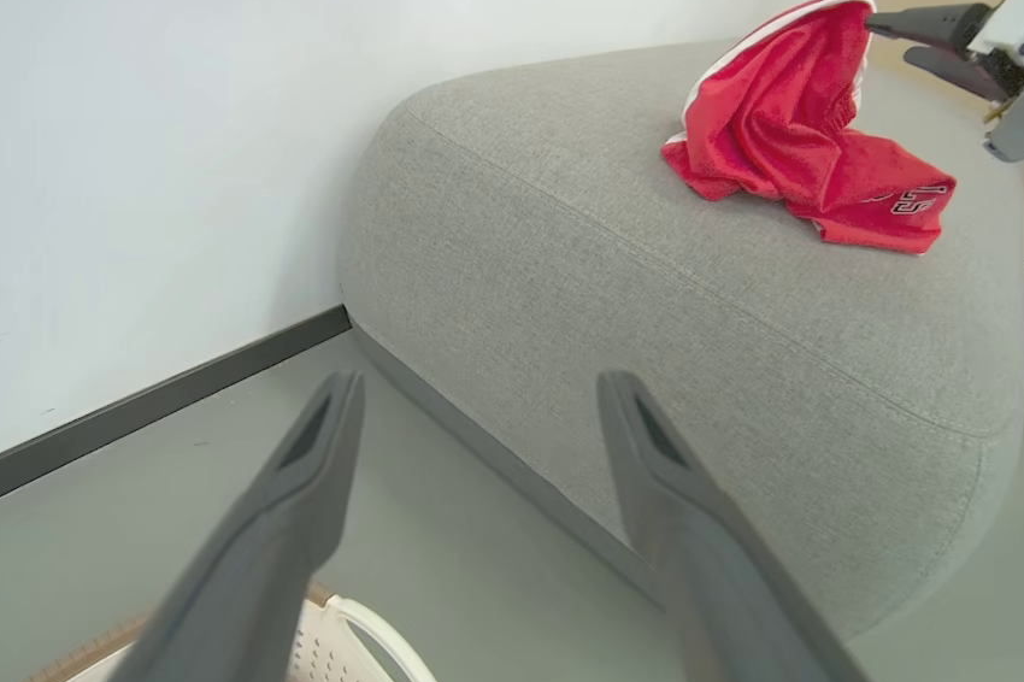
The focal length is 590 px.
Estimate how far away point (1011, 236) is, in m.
0.571
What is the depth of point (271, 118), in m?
0.504
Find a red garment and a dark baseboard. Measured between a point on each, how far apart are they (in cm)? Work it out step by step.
Red garment: at (768, 142), depth: about 39.5 cm
Dark baseboard: at (169, 398), depth: about 59.9 cm
Offset in the image plane: about 55.4 cm
Depth offset = 59.9 - 39.5 = 20.4 cm
Straight-line distance = sqrt(offset in the image plane^2 + depth offset^2) = sqrt(55.4^2 + 20.4^2) = 59.0 cm
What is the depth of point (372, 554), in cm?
54.5
